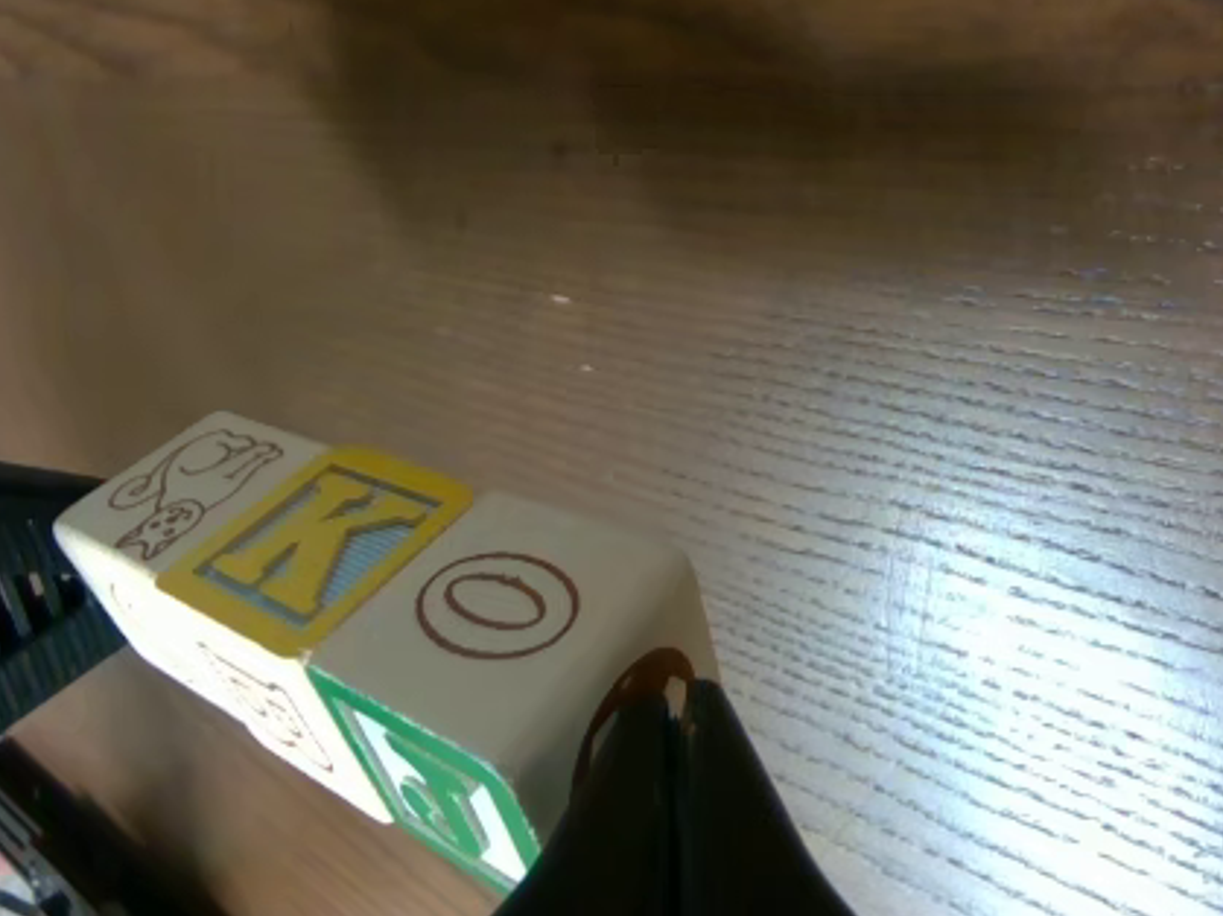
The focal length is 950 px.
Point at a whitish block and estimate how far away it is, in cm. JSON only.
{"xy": [468, 669], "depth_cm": 9.4}
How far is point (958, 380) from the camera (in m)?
0.174
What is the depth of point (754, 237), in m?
0.193
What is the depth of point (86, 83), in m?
0.339
